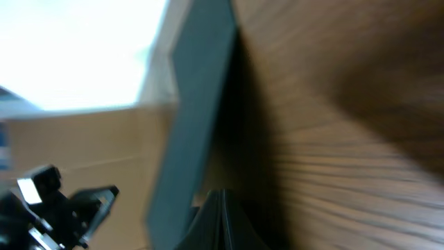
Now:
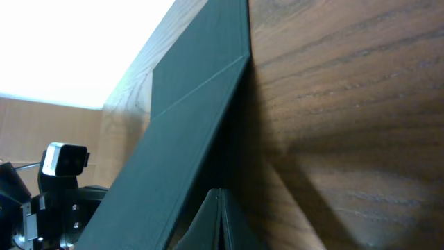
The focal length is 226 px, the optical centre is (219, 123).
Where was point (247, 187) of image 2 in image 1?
[246, 119]
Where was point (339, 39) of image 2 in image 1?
out of view
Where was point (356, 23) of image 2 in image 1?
out of view
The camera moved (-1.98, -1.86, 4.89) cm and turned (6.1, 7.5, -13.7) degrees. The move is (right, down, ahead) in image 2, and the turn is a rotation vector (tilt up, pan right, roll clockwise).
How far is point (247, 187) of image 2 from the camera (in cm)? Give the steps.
Match in image 1: (246, 119)
Lens distortion: small
With the camera's turn undone = (246, 119) rotated by (-6.1, -7.5, 13.7) degrees = (214, 146)
Disparity in y = 146 - 187 = -41 px
Pixels from centre = 146 - 123 = 23 px
Depth = (focal length · move down - pixels from centre · move ahead) / disparity = (226 · (-1.86) - 23 · 4.89) / (-41) = (-420.36 - 112.47) / (-41) = -532.83 / (-41) = 13.0 cm
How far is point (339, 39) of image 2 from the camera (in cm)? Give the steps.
Match in image 1: out of view, so can't triangulate
Depth by eye ≈ 9.1 cm
